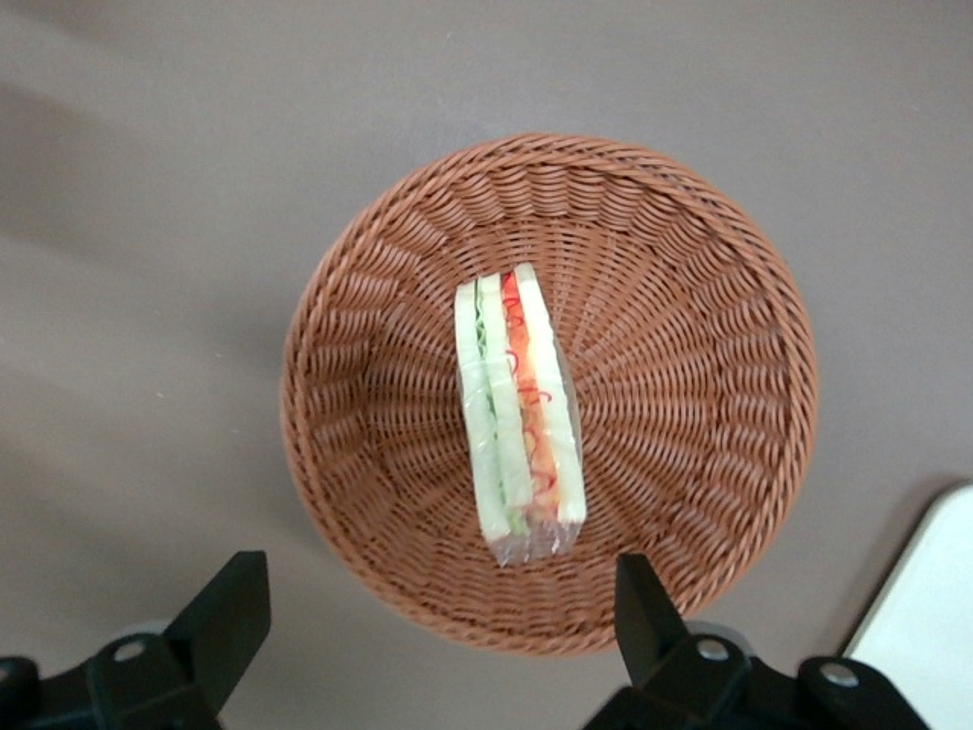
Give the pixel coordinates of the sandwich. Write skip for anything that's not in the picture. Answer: (517, 418)
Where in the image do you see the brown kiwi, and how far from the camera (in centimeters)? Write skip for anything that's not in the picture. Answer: skip
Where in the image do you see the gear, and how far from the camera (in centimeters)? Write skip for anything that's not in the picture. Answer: skip
